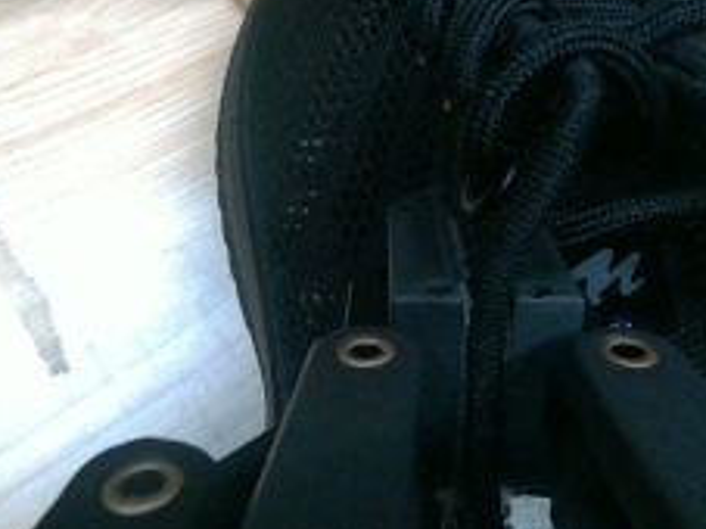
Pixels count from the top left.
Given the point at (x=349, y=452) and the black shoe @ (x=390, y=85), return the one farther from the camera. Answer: black shoe @ (x=390, y=85)
